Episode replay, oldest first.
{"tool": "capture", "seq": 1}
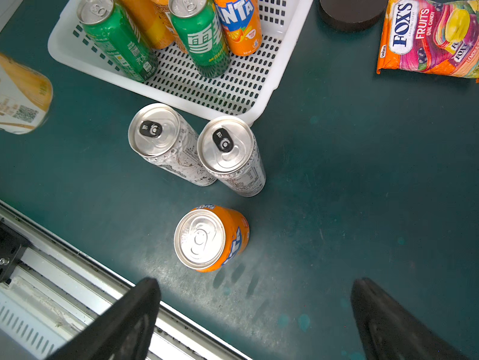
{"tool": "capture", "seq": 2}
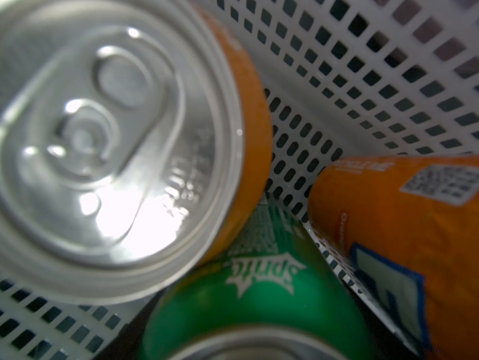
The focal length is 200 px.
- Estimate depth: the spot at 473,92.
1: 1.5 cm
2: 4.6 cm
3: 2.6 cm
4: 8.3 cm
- 4
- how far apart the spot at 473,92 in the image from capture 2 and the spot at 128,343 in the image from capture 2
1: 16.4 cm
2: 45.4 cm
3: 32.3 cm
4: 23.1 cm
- 1
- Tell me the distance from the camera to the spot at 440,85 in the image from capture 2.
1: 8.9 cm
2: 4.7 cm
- 1
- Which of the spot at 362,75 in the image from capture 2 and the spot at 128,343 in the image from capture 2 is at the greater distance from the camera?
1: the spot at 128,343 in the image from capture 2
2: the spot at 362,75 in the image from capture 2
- 2
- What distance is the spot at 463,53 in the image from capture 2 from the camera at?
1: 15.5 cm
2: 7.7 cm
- 2
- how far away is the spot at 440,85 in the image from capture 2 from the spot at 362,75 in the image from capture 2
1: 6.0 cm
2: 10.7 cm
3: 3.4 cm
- 3
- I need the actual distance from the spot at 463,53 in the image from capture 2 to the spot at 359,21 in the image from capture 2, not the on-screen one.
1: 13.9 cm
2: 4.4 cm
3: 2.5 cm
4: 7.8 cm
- 2
